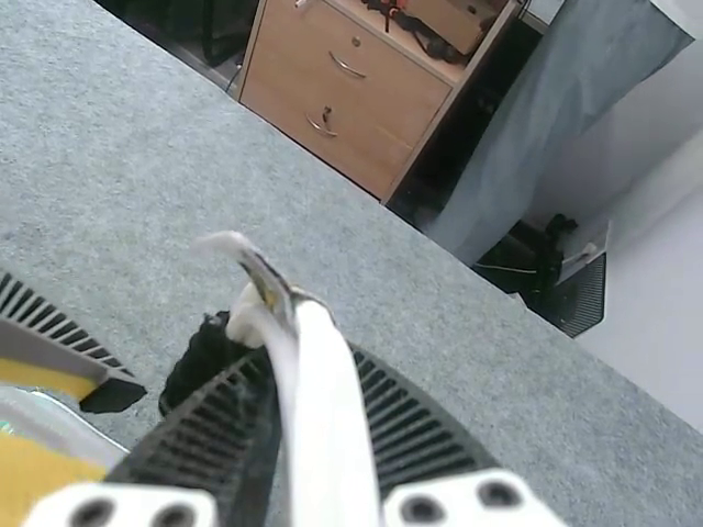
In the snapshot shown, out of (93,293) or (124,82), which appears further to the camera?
(124,82)

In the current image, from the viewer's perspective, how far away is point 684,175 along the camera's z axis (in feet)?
4.275

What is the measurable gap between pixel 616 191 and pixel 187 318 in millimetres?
1566

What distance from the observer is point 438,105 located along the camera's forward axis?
48.69 inches

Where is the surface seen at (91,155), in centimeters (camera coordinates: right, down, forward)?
(-22.2, -9.0, 43.7)

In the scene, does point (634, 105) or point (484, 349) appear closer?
point (484, 349)

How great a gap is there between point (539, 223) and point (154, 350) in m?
1.615

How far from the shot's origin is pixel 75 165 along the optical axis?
42.5cm

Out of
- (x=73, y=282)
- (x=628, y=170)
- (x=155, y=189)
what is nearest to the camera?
(x=73, y=282)

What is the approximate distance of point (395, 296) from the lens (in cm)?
47.5

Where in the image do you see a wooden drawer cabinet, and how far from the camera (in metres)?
(342, 89), 1.303 metres

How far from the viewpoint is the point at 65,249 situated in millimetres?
380

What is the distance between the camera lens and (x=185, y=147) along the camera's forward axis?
0.483m

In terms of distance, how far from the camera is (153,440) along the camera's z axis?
0.276 feet

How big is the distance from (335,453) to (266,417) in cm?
1.7

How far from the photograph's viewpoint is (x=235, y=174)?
19.21 inches

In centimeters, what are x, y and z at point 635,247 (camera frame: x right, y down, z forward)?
(74.3, -2.8, 128.8)

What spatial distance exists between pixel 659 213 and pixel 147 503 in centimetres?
149.5
